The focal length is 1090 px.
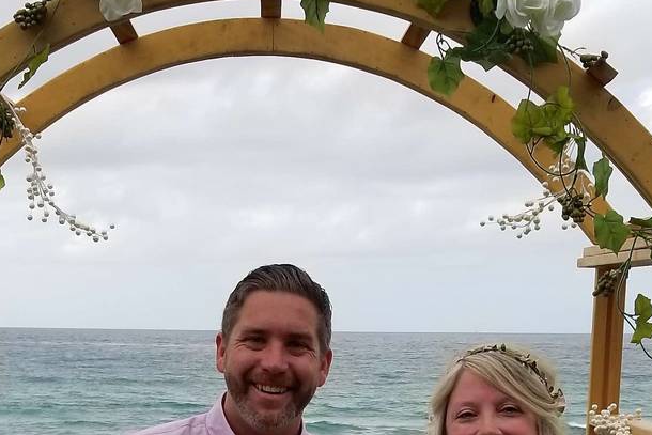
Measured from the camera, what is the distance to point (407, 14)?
3.12m

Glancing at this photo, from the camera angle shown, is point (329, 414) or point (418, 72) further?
point (329, 414)

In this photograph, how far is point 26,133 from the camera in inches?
122

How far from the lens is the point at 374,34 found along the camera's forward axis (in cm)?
381

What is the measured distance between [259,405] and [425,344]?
42.0 metres

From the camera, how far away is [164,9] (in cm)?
309

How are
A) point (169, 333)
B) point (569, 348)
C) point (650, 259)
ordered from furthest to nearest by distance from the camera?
point (169, 333)
point (569, 348)
point (650, 259)

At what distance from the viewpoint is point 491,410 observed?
9.63 ft

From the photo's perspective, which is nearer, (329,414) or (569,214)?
(569,214)

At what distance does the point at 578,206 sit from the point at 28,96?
1.89 metres

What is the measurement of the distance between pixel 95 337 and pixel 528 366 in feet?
165

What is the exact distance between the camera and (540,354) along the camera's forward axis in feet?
10.3

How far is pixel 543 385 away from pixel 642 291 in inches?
26.4

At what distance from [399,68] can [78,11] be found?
1.24 meters

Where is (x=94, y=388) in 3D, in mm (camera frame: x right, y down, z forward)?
(-5773, 4270, 27040)

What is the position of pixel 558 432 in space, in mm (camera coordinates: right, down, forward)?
(612, 566, 2943)

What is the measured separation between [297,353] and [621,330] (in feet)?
6.56

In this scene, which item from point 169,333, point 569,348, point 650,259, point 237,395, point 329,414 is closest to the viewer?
point 237,395

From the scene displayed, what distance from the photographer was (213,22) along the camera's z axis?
12.2 feet

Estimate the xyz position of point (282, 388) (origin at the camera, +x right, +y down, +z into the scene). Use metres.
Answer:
(-0.12, 0.45, 2.90)

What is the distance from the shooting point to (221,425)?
9.79 feet

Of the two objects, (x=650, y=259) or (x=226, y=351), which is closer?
(x=226, y=351)

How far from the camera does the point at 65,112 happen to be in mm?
3690
